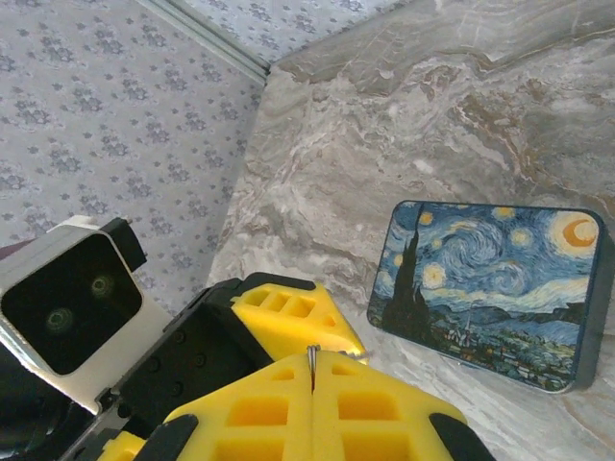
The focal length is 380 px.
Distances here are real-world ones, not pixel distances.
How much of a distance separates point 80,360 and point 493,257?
28.2cm

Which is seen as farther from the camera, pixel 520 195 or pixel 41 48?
pixel 41 48

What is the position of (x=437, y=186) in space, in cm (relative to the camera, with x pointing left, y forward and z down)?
(-14.9, 43.6, -5.0)

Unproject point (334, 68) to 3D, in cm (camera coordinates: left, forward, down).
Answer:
(-4.4, 64.5, -27.9)

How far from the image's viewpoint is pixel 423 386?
38.3 cm

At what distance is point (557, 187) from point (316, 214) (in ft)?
1.04

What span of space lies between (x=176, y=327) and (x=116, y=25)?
714 mm

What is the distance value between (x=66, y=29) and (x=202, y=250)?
0.45 meters

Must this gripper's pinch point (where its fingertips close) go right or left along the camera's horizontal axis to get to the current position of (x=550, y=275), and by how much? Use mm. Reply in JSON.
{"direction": "right", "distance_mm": 170}

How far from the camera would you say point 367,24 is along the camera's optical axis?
2.011 feet

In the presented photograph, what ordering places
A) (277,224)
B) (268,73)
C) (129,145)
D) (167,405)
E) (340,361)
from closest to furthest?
(340,361) → (167,405) → (277,224) → (129,145) → (268,73)

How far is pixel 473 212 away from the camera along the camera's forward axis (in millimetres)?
318

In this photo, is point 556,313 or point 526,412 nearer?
point 556,313

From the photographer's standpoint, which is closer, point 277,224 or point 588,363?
point 588,363

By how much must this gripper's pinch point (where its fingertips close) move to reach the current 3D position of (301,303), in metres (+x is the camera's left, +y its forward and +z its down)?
(0.004, 0.048, -0.008)

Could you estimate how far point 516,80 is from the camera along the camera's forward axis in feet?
1.32

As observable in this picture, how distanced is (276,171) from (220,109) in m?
0.23

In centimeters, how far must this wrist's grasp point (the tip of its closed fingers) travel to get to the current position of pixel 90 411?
8.9

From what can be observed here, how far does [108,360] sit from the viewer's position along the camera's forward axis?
13.2cm

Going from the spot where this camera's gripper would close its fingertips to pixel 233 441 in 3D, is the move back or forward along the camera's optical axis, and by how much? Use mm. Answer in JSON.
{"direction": "back", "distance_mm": 35}

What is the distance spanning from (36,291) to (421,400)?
119 mm

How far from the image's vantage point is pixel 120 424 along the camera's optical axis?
0.442 ft

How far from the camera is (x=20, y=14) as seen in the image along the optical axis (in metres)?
0.58

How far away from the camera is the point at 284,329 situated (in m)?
0.14

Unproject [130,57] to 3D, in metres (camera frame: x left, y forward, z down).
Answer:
(0.328, 0.681, -0.317)

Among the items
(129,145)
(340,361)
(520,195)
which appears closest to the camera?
(340,361)

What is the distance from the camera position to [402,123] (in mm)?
502
